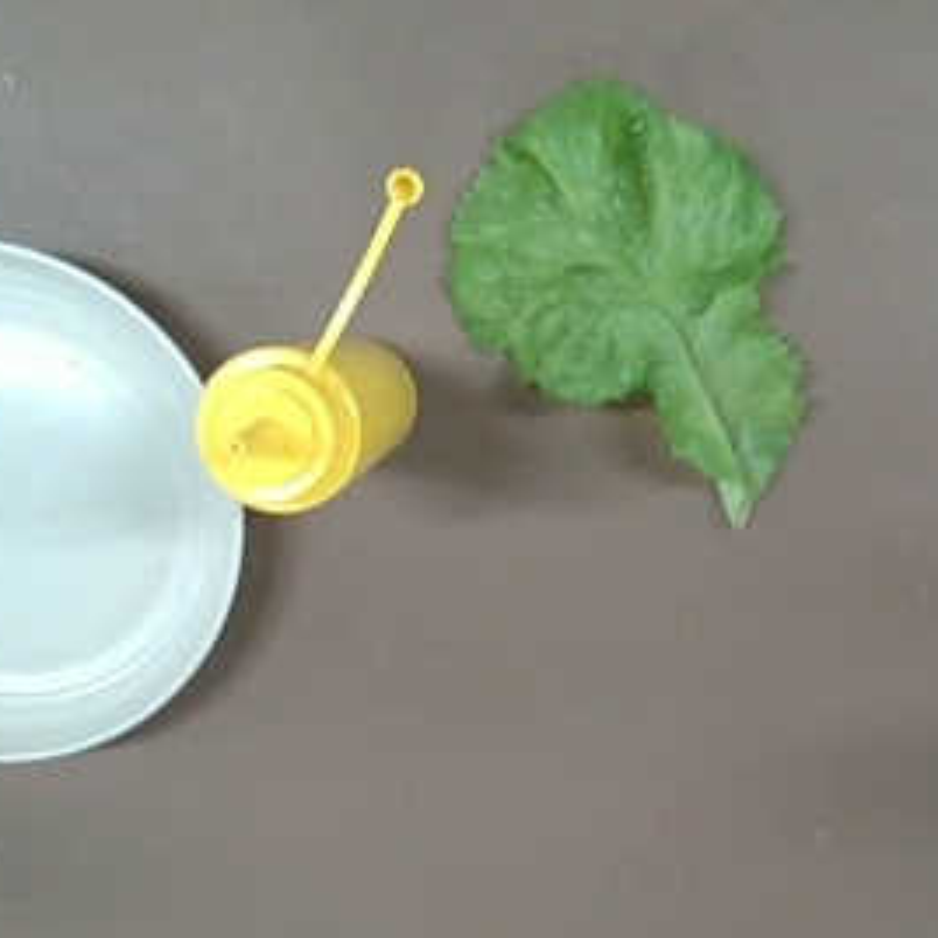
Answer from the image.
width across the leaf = 14.2 cm.
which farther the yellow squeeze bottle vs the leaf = The leaf.
